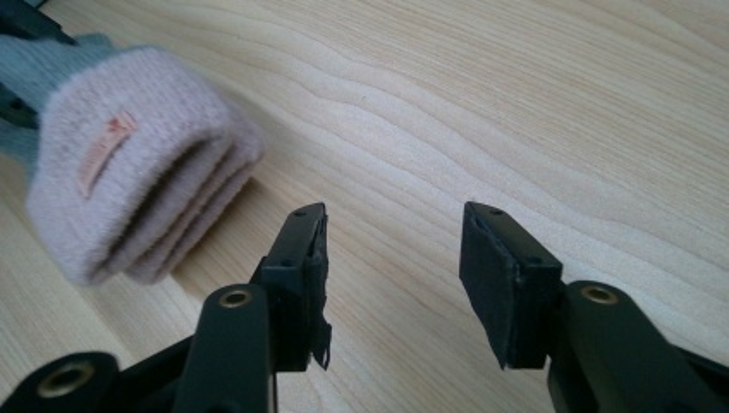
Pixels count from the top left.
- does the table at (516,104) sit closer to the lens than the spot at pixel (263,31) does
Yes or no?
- yes
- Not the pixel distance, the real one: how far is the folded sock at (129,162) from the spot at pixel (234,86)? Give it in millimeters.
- 98 millimeters
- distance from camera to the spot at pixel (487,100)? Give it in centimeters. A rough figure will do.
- 18 centimeters
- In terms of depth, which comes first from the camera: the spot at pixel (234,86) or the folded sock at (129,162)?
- the folded sock at (129,162)
